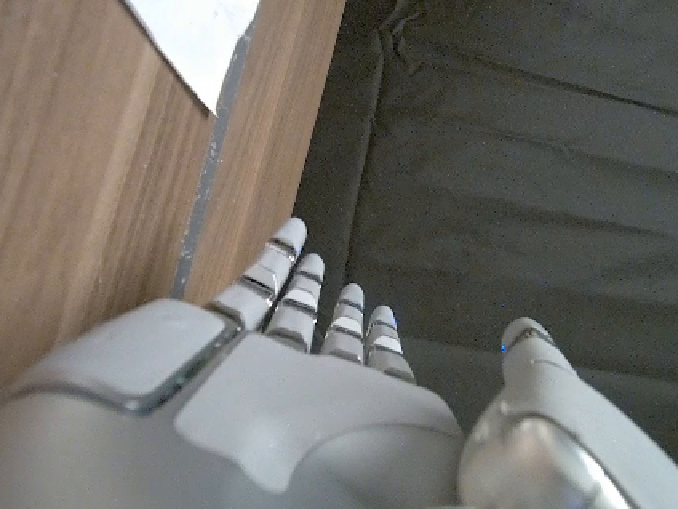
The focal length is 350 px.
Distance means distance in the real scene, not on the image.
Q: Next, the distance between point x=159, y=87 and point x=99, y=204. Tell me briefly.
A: distance from point x=159, y=87 to point x=99, y=204 is roughly 5.9 centimeters
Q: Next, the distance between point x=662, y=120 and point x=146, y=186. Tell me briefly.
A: distance from point x=662, y=120 to point x=146, y=186 is roughly 66.7 centimeters
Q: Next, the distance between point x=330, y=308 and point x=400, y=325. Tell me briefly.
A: distance from point x=330, y=308 to point x=400, y=325 is roughly 10.3 centimeters
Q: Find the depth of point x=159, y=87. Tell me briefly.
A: The camera is separated from point x=159, y=87 by 18.0 centimeters.
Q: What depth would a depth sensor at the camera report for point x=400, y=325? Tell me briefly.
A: Along the camera's viewing axis, point x=400, y=325 is 49.6 centimeters out.
